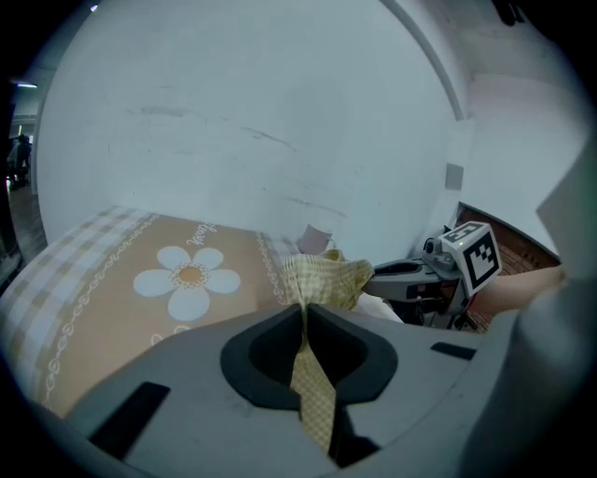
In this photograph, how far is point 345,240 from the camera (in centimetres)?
63.2

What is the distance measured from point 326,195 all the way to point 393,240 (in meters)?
0.63

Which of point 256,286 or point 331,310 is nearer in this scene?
point 331,310

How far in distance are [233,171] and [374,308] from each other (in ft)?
1.68

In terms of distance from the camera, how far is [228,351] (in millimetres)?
47

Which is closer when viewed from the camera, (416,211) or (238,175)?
(238,175)

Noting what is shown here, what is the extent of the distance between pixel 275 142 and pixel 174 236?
1.168 ft

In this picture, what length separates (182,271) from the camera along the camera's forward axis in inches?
7.83

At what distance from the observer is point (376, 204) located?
609 millimetres

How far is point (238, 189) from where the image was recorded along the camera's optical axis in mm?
372

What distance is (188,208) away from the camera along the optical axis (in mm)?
337

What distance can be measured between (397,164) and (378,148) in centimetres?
16.9

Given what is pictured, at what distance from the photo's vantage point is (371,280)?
17.2cm

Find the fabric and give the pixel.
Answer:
(327, 277)

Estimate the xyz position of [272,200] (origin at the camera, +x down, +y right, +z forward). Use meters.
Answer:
(-0.117, -0.087, 0.426)

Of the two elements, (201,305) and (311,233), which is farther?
(311,233)

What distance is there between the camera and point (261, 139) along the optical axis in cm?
33.2

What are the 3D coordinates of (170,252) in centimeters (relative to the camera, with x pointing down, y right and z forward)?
(2.9, -25.7, 21.7)
